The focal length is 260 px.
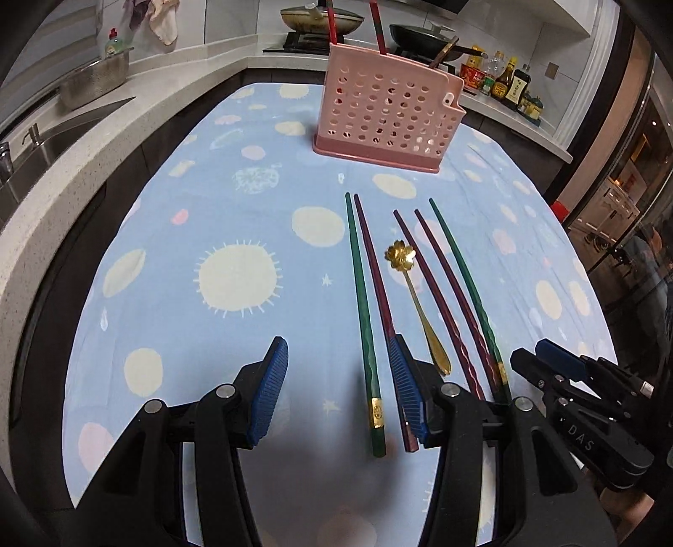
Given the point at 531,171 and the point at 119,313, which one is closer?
the point at 119,313

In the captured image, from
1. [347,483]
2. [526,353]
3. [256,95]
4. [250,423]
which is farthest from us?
[256,95]

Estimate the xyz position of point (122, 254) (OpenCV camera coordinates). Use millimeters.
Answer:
(-194, -17, 174)

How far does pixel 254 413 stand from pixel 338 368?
0.096m

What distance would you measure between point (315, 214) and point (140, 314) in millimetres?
176

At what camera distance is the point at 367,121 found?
27.1 centimetres

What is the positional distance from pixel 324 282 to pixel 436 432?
0.146 meters

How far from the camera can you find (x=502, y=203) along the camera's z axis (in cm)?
33.3

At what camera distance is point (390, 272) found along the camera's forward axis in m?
0.215

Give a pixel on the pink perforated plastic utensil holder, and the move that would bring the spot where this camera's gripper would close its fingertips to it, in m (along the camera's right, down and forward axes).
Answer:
(389, 110), offset (0.062, -0.226, 0.126)

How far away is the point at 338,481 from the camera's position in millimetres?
118

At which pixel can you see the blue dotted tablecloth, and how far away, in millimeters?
(236,219), 217 millimeters

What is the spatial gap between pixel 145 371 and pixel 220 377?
0.058 meters

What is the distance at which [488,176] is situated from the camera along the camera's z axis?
0.381 metres

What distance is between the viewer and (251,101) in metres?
0.398

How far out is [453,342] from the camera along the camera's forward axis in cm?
18.5

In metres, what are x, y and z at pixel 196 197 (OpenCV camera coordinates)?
(-0.140, -0.075, 0.223)

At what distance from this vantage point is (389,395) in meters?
0.155

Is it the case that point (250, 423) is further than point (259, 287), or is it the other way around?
point (259, 287)
